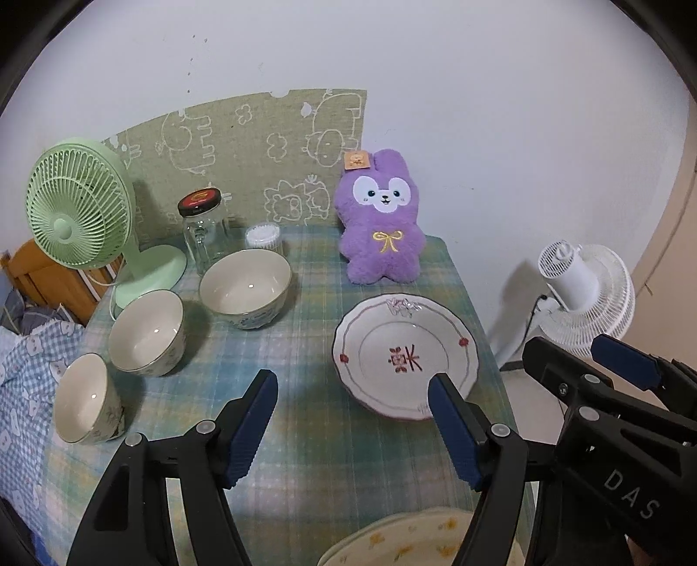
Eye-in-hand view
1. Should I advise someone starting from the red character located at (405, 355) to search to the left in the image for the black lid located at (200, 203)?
yes
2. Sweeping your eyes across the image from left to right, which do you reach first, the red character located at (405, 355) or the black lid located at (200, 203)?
the black lid
